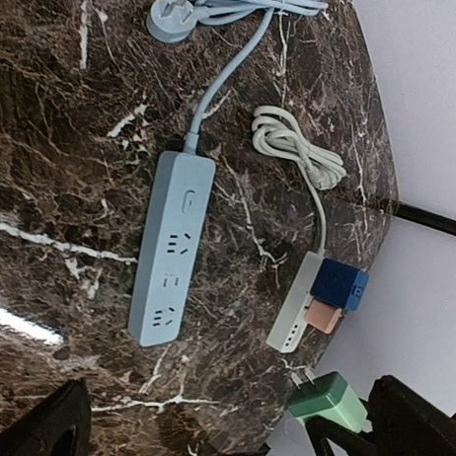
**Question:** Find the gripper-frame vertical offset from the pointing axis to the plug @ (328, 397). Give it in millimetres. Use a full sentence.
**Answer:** In the gripper frame, the vertical correction needed to align with the plug @ (328, 397) is 92mm down.

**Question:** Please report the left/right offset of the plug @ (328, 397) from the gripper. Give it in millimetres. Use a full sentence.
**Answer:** Seen from the wrist camera, the plug @ (328, 397) is offset from the fingertips by 62mm to the right.

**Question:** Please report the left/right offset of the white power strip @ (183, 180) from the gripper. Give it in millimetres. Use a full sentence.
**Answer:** Seen from the wrist camera, the white power strip @ (183, 180) is offset from the fingertips by 38mm to the left.

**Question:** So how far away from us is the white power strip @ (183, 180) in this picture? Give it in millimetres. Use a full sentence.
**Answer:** The distance from the camera to the white power strip @ (183, 180) is 264mm.

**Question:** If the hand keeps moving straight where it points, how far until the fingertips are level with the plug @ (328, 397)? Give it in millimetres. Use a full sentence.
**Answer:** In the pointing direction, the distance still to close between the jaws and the plug @ (328, 397) is 67mm.

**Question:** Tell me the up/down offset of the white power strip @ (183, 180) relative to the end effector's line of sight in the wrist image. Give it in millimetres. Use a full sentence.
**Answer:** Aligning the fingers with the white power strip @ (183, 180), as seen in the wrist camera, takes a vertical move of 11mm up.

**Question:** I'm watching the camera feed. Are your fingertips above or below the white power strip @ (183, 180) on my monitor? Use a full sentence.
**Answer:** The fingertips appear below the white power strip @ (183, 180) in the image.

